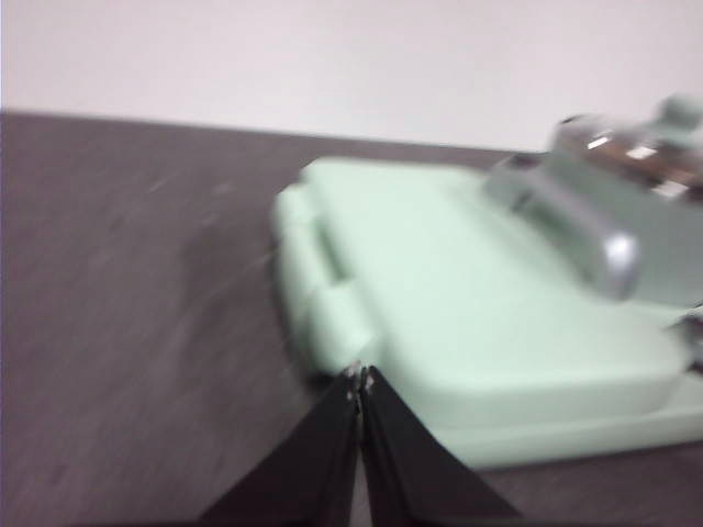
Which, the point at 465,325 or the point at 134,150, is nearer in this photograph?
the point at 465,325

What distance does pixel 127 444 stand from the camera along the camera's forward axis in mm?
258

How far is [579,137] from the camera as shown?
362 mm

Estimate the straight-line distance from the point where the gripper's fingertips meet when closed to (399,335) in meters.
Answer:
0.110

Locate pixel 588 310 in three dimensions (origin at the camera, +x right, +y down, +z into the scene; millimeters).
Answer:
(124, 25, 273)

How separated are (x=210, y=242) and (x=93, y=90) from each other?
1.083 ft

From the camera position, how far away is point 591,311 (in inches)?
10.76

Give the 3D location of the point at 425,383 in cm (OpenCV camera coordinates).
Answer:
(2.8, 5.1, 21.3)

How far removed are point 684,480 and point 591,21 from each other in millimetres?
684

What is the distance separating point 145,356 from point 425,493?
27.9 cm

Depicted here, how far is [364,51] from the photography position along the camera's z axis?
68.0 cm

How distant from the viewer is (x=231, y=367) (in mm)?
315

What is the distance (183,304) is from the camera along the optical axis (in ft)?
1.170

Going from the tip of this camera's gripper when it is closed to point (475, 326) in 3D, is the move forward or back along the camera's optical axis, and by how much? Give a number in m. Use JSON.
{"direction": "forward", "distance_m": 0.122}

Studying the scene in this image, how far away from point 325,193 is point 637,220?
0.685ft

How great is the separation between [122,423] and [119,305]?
0.102 meters

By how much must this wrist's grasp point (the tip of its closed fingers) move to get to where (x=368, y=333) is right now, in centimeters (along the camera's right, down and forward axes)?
(0.3, 0.4, 11.5)

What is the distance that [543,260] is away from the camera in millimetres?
313

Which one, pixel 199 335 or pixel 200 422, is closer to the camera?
pixel 200 422

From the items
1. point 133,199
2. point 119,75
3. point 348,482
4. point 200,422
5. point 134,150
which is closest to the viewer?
point 348,482

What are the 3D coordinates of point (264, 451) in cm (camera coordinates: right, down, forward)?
(-5.1, 10.1, 26.8)

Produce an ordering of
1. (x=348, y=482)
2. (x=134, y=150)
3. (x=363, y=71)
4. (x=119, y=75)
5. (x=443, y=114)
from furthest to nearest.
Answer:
(x=443, y=114) → (x=363, y=71) → (x=119, y=75) → (x=134, y=150) → (x=348, y=482)

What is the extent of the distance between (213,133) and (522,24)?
1.520ft

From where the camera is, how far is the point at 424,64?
0.714m

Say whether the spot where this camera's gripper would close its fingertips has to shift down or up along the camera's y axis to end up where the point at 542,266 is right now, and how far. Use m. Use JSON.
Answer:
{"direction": "up", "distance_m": 0.028}

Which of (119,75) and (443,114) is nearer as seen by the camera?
(119,75)

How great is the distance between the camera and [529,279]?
0.953ft
